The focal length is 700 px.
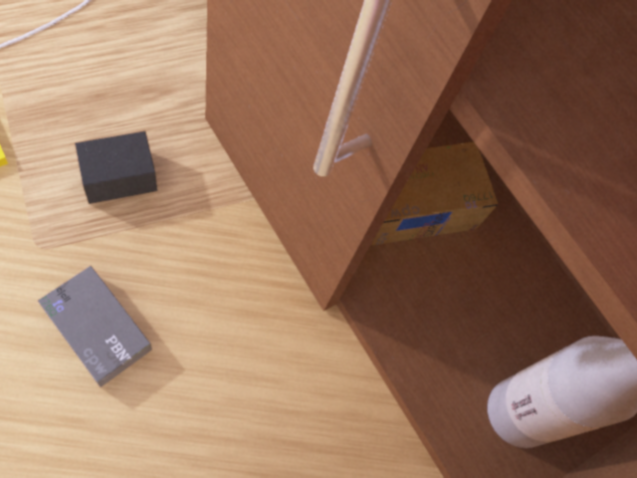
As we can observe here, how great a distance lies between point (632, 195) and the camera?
0.33 meters

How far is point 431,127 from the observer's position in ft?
1.20

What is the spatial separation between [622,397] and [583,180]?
194 millimetres

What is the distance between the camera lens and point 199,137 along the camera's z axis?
694 millimetres

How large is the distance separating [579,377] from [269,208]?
0.30m

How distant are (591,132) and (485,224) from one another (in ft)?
1.13

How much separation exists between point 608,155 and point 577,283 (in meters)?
0.35

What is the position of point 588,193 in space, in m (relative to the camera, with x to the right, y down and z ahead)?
(0.125, -0.021, 0.331)

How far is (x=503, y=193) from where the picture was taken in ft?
2.31

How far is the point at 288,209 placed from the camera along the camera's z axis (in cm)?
60.0

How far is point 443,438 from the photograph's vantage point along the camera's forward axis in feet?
1.96

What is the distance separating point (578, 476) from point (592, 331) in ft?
0.48

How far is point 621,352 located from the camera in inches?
17.69

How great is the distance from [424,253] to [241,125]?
208mm

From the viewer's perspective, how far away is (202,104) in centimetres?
71.0

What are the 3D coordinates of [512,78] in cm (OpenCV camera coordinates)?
(9.6, -8.0, 35.1)

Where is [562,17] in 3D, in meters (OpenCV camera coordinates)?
(0.128, -0.116, 0.373)

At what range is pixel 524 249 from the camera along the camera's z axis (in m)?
0.68
